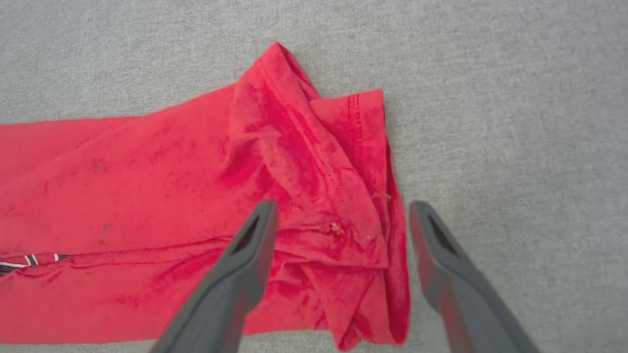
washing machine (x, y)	Not in the image
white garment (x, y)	Not found
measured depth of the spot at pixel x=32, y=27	0.289 m
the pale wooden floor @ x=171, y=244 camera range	Can't see any pale wooden floor
